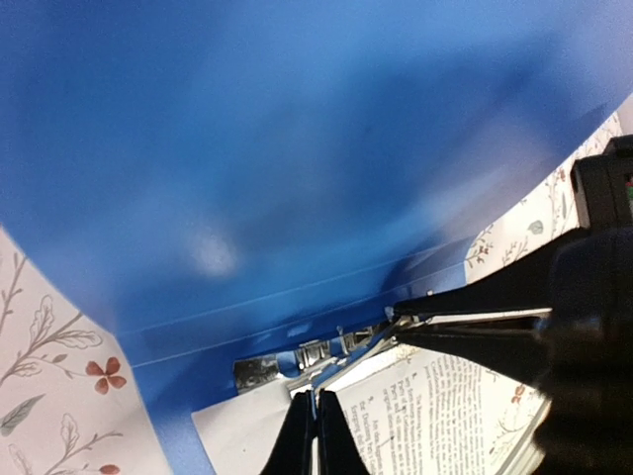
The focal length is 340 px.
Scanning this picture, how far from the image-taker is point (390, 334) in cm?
13.7

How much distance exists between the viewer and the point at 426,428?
157 millimetres

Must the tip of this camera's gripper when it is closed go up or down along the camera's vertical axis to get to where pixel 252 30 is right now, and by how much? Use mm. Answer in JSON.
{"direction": "up", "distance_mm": 76}

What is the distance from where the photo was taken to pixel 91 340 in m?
0.09

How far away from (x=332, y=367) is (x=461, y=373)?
9.1 cm

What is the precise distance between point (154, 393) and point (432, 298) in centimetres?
10.8

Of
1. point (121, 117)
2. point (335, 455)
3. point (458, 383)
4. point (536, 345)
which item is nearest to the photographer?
point (121, 117)

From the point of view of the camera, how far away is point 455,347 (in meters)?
0.11

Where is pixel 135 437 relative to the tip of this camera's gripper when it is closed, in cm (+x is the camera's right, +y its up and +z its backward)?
(-6.6, -2.4, -0.3)

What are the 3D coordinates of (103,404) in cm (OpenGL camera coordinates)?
(-7.4, -6.0, -9.2)

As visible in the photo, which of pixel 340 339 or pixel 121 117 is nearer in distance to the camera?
pixel 121 117

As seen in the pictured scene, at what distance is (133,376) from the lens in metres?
0.10

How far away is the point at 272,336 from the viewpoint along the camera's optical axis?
120mm

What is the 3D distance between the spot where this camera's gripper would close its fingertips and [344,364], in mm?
37

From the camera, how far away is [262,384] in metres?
0.12

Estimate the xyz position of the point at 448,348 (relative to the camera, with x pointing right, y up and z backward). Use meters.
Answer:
(0.050, -0.043, -0.113)

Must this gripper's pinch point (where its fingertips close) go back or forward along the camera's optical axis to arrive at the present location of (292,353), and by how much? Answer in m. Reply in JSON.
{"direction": "forward", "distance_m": 0.027}

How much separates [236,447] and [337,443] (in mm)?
70

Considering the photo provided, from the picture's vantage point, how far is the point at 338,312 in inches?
5.17

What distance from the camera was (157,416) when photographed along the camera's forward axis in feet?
0.33

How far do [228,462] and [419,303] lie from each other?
10.0 cm

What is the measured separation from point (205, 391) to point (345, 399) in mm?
59

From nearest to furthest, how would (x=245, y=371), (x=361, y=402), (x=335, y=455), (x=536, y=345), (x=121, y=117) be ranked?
(x=121, y=117) → (x=335, y=455) → (x=536, y=345) → (x=245, y=371) → (x=361, y=402)

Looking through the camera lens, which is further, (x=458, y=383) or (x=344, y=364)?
(x=458, y=383)

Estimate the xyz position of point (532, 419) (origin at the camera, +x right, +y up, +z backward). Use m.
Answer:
(0.191, -0.162, -0.221)

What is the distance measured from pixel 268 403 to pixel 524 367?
0.305 feet

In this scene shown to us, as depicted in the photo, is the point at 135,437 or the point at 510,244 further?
the point at 510,244
